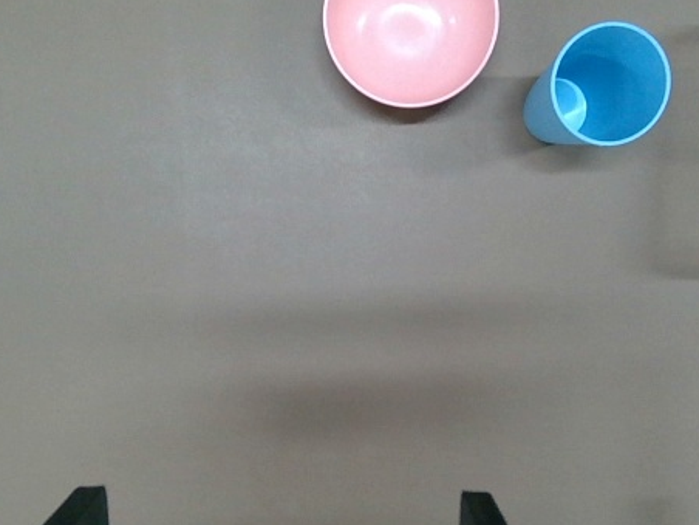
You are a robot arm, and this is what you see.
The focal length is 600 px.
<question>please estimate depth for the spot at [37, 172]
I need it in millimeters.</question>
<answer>521 mm</answer>
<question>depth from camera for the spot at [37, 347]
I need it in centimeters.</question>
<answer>53.3 cm</answer>
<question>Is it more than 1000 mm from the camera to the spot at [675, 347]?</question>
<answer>no</answer>
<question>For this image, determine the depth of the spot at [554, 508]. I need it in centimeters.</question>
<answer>55.7 cm</answer>
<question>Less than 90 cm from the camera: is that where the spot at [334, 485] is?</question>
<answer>yes</answer>
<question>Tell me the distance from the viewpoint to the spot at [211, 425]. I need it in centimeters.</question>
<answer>54.3 cm</answer>
